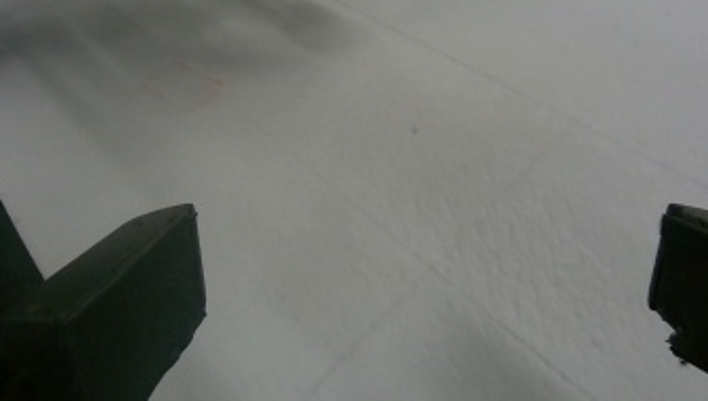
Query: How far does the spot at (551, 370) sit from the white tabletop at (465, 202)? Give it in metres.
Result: 0.068 meters.
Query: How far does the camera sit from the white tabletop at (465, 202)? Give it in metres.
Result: 0.181 meters.
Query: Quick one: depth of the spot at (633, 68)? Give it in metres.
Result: 0.203 meters.
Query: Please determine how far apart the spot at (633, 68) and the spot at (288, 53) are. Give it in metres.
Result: 0.174 meters.
